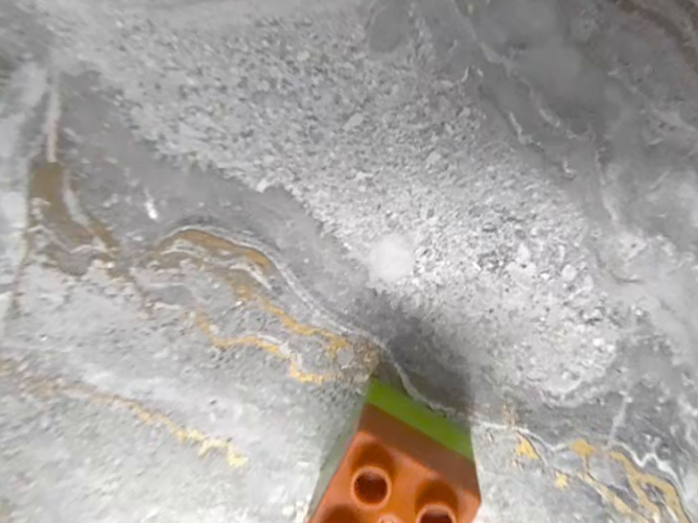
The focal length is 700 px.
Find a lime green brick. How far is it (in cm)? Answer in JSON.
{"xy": [382, 395], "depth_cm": 18.3}
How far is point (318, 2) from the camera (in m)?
0.18
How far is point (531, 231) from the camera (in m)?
0.18
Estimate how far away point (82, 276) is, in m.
0.19
